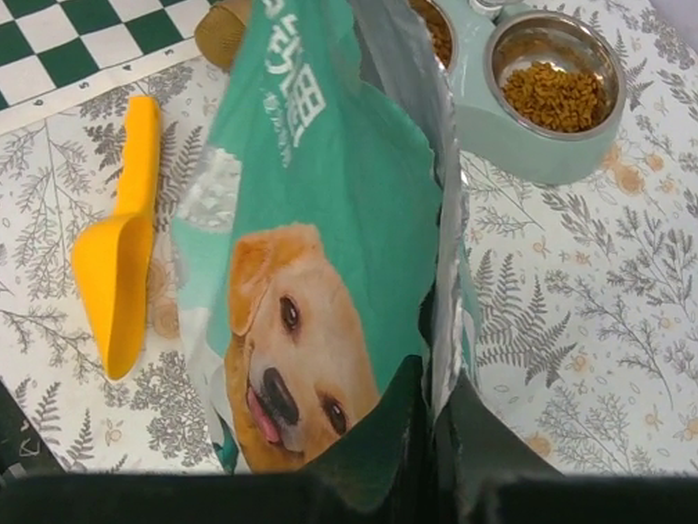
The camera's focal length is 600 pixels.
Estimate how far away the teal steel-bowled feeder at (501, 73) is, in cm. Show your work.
Actual size ≈ 14.2 cm
Opposite edges: (475, 153), (524, 4)
Apparent size = sqrt((524 - 475)^2 + (153 - 4)^2) = 157 px
Depth = focal length * actual size / apparent size = 600 * 14.2 / 157 = 54.3 cm
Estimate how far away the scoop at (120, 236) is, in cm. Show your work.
Actual size ≈ 5.0 cm
Opposite edges: (82, 232), (154, 240)
Apparent size = sqrt((154 - 82)^2 + (240 - 232)^2) = 72 px
Depth = focal length * actual size / apparent size = 600 * 5.0 / 72 = 41.7 cm
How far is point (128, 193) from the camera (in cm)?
44.2
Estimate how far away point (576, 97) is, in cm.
55.7
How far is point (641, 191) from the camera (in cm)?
58.0
